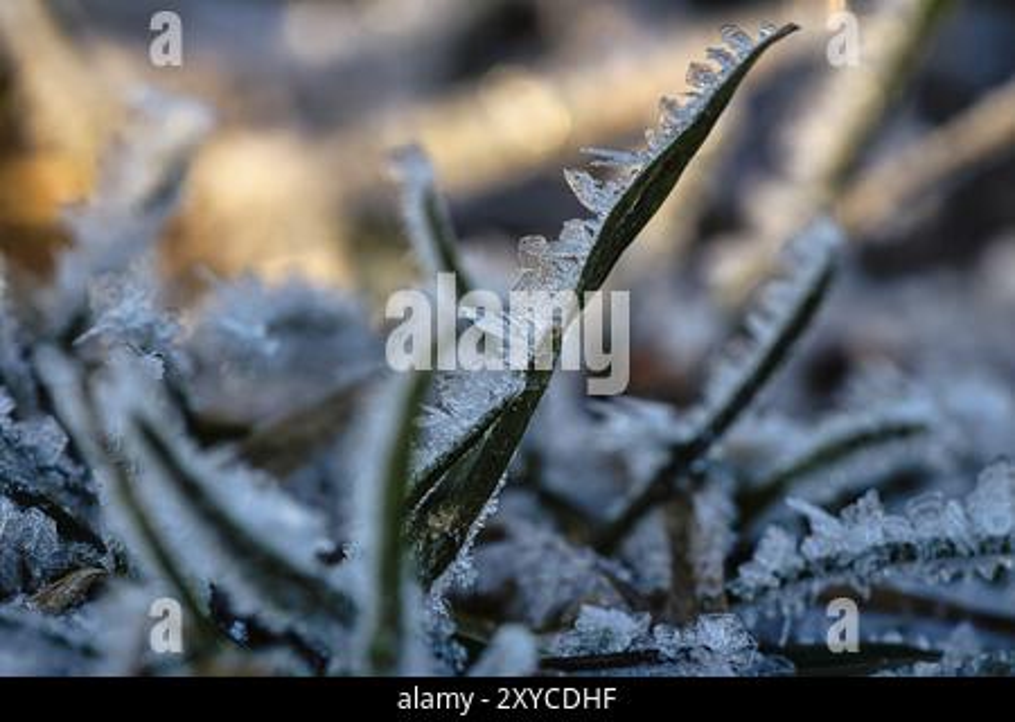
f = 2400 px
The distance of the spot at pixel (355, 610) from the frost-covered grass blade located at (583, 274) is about 3.0 centimeters.
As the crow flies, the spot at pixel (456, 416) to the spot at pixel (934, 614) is 5.6 centimeters.
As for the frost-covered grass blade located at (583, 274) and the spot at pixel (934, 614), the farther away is the spot at pixel (934, 614).
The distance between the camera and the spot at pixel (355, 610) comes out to 16.6 centimeters.
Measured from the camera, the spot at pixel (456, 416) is 17.5 centimeters away.
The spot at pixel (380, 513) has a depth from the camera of 16.5 centimeters.
